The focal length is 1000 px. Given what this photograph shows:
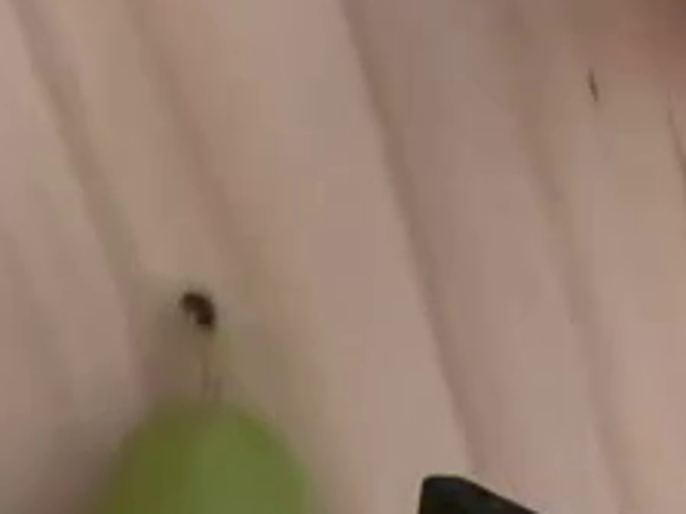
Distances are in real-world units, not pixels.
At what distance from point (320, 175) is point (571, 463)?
0.259 feet

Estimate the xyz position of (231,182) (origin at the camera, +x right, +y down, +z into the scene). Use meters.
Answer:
(-0.022, -0.014, 0.193)

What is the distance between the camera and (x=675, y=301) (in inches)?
8.52

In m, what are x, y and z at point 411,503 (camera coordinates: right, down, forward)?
(0.013, 0.051, 0.207)

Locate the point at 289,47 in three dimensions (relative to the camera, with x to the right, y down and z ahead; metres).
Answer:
(-0.011, -0.039, 0.193)

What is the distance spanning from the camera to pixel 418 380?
205mm

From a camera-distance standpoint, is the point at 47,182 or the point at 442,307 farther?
the point at 442,307

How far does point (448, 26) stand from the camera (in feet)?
0.656

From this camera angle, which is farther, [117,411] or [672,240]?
[672,240]

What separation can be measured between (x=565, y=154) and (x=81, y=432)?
0.109m

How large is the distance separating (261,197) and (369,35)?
36 mm

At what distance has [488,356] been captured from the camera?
208mm

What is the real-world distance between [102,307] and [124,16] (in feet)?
0.180

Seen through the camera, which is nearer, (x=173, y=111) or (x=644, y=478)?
(x=173, y=111)

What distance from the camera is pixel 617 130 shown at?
210 mm

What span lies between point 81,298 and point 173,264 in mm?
19

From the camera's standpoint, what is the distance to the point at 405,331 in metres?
0.204

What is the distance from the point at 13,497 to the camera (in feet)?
0.616

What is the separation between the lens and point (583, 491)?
216mm

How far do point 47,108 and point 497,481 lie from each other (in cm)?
11.7

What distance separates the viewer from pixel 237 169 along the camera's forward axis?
193mm
